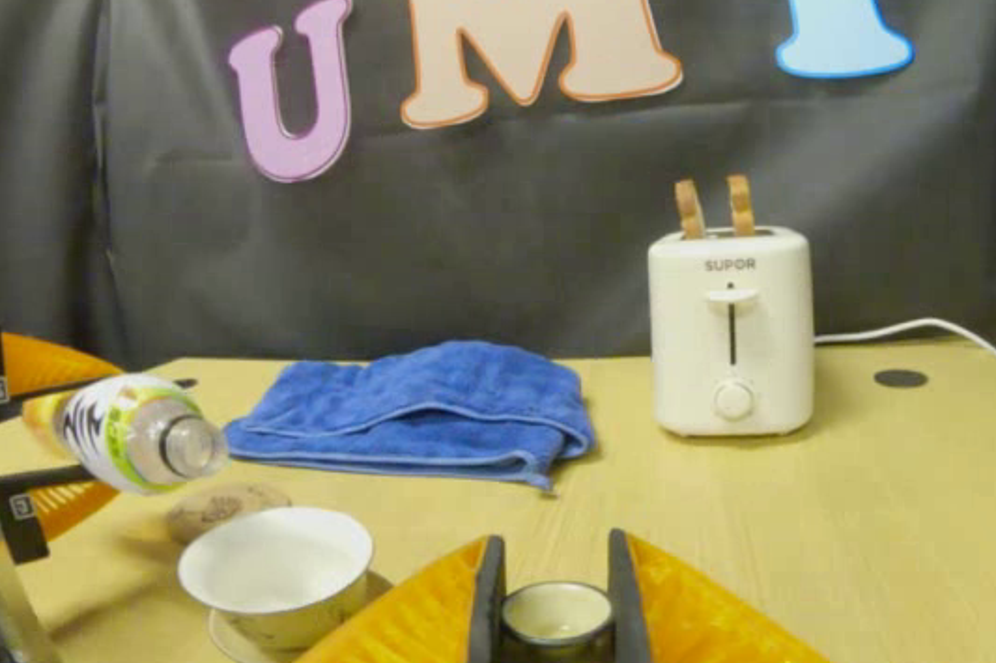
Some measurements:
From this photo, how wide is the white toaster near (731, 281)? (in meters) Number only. 0.12
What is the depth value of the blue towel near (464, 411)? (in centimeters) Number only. 45
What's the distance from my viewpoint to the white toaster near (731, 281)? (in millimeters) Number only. 416
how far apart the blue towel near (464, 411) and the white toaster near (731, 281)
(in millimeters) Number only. 231
